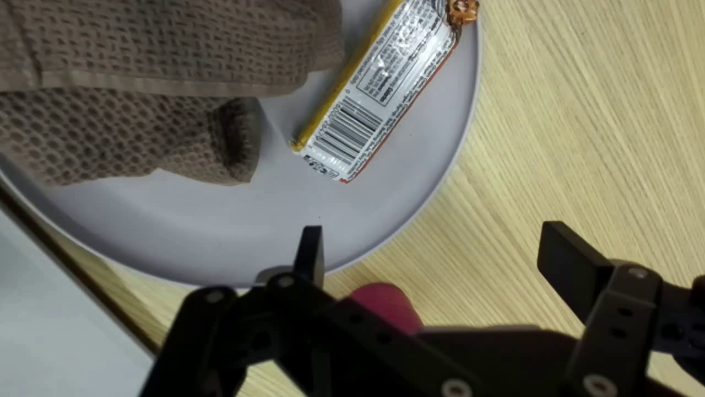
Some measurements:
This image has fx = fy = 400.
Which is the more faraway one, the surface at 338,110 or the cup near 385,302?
The cup near 385,302

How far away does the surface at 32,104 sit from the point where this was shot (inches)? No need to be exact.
Approximately 6 in

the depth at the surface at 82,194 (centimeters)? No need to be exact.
Approximately 23 cm

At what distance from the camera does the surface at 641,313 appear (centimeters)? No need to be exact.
Approximately 9 cm

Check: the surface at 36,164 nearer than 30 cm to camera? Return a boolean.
True

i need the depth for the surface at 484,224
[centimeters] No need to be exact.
Approximately 30 cm

